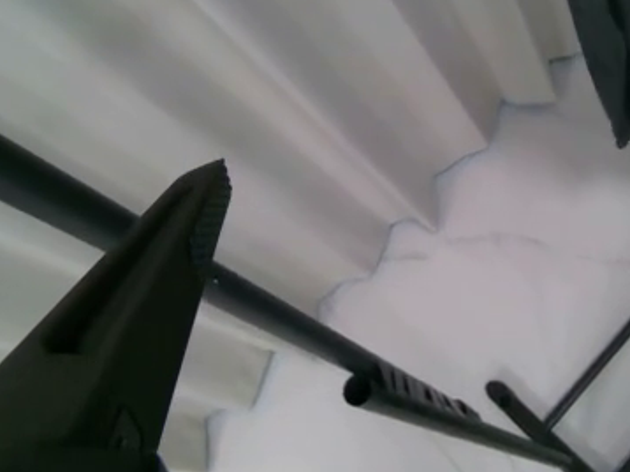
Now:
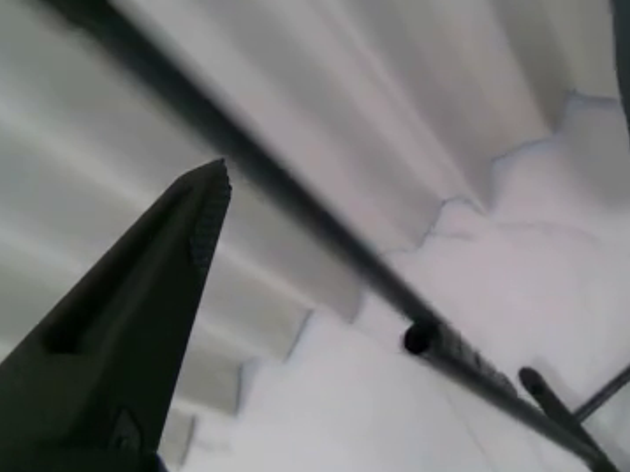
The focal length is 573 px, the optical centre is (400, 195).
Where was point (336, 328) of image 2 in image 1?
[301, 366]
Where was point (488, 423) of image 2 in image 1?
[462, 443]
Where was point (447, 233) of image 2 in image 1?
[399, 256]
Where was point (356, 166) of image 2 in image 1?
[297, 202]
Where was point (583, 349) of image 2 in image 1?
[545, 355]
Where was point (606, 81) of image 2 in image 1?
[536, 88]
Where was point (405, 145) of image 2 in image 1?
[345, 174]
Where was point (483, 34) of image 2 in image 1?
[407, 57]
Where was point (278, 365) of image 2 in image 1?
[245, 413]
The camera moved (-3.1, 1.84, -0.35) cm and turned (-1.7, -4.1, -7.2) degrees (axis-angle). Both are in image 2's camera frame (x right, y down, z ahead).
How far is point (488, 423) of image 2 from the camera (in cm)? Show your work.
In image 1: (462, 443)
Lens distortion: small
Corrected for the turn = (462, 443) rotated by (1.7, 4.1, 7.2) degrees = (472, 433)
Shift in x = 472 - 488 = -16 px
Pixels from centre = 472 - 400 = 72 px
Depth = (focal length × move right - pixels from centre × move ahead) / shift = (573 × (-3.1) - 72 × (-0.35)) / (-16) = (-1776.3 - (-25.2)) / (-16) = -1751.1 / (-16) = 109.4 cm
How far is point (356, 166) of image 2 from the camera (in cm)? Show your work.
In image 1: (297, 202)
Lens distortion: small
Corrected for the turn = (297, 202) rotated by (1.7, 4.1, 7.2) degrees = (340, 175)
Shift in x = 340 - 356 = -16 px
Pixels from centre = 340 - 400 = -60 px
Depth = (focal length × move right - pixels from centre × move ahead) / shift = (573 × (-3.1) - (-60) × (-0.35)) / (-16) = (-1776.3 - 21) / (-16) = -1797.3 / (-16) = 112.3 cm
